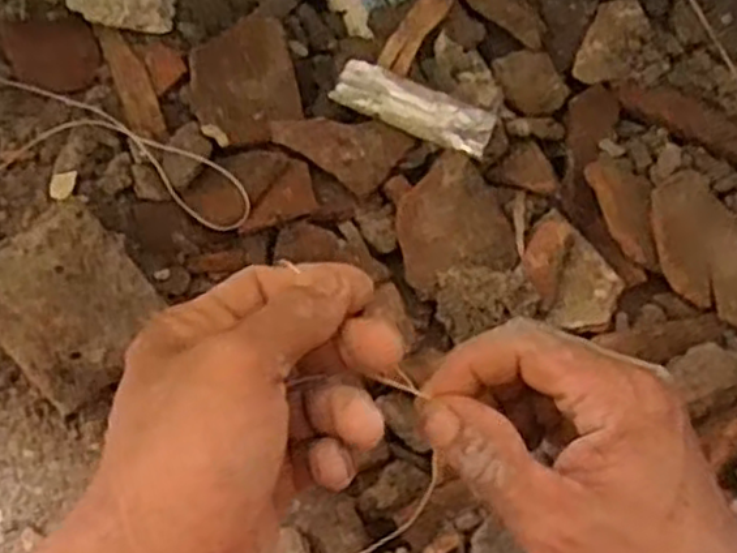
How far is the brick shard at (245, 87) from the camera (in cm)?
54.0
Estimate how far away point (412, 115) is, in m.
0.535
